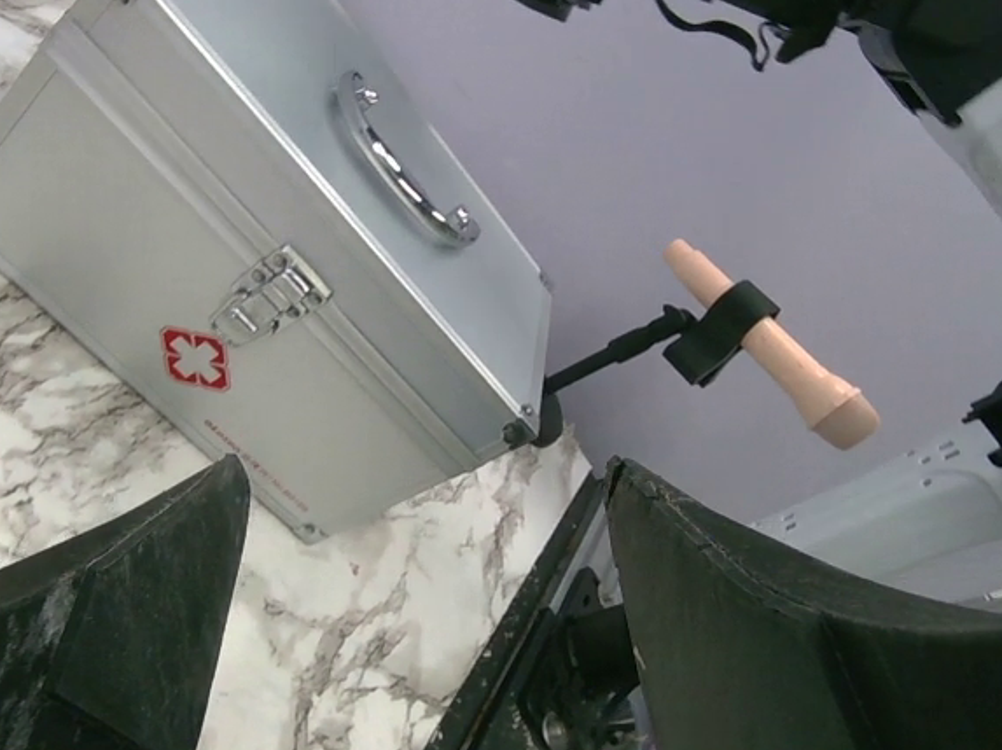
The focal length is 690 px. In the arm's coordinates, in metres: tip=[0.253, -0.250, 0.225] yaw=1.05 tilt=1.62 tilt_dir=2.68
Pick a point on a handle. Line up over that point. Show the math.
Handle: at (455, 231)
Where the gripper would land: (3, 705)
Error right in the picture ≈ 0.055 m
Error up in the picture ≈ 0.201 m
Picture right, in the arm's axes = (cos(yaw), sin(yaw)) = (cos(1.05), sin(1.05)) = (0.498, 0.867)
Picture up, in the arm's axes = (-sin(yaw), cos(yaw)) = (-0.867, 0.498)
Move = error right · picture right + error up · picture up = 0.055 · (0.498, 0.867) + 0.201 · (-0.867, 0.498) = (-0.147, 0.148) m
Target = tip + move = (0.253, -0.250) + (-0.147, 0.148) = (0.106, -0.102) m
Length of the move = √((-0.147)² + 0.148²) = 0.209 m
Lined up already (within 0.02 m)? 0.209 ≥ 0.02, so no
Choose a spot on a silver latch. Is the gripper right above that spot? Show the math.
Silver latch: at (280, 292)
Where the gripper would land: (3, 705)
Error right in the picture ≈ 0.004 m
Error up in the picture ≈ 0.150 m
Picture right, in the arm's axes = (cos(yaw), sin(yaw)) = (cos(1.05), sin(1.05)) = (0.498, 0.867)
Picture up, in the arm's axes = (-sin(yaw), cos(yaw)) = (-0.867, 0.498)
Move = error right · picture right + error up · picture up = 0.004 · (0.498, 0.867) + 0.150 · (-0.867, 0.498) = (-0.128, 0.078) m
Target = tip + move = (0.253, -0.250) + (-0.128, 0.078) = (0.125, -0.172) m
Length of the move = √((-0.128)² + 0.078²) = 0.150 m
Lined up (within 0.02 m)? 0.150 ≥ 0.02, so no
